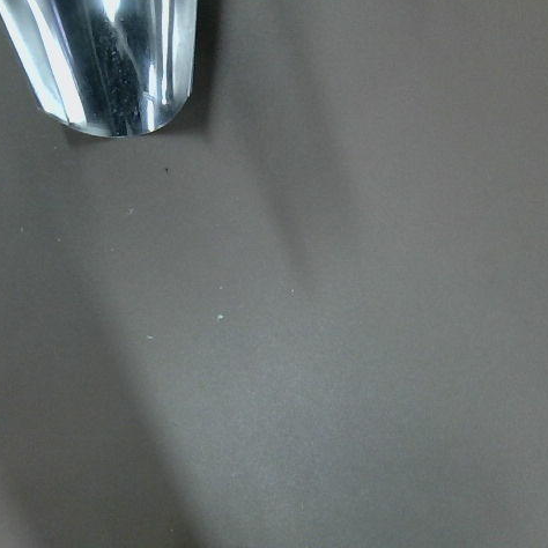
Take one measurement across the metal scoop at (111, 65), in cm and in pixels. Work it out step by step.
True span ≈ 7.6 cm
Edges: (22, 65), (193, 65)
Span in pixels = 193 − 22 = 171 px
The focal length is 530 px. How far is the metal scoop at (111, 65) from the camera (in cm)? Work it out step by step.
Depth = focal length × true span / span in pixels = 530 × 7.6 / 171 = 23.6 cm
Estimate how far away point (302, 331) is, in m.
0.283
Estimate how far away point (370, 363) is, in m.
0.287
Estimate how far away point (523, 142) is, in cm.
27.2
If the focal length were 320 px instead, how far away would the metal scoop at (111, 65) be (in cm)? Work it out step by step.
Depth = focal length × true span / span in pixels = 320 × 7.6 / 171 = 14.2 cm
